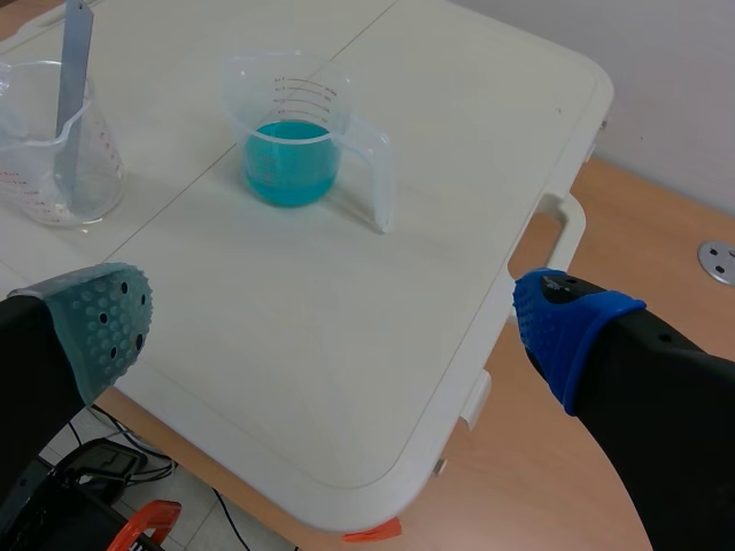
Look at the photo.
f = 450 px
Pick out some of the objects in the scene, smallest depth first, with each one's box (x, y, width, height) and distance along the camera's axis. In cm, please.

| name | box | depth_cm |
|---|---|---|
| clear plastic measuring beaker | [0, 61, 124, 165] | 28.6 |
| measuring cup with blue liquid | [224, 52, 172, 181] | 37.3 |

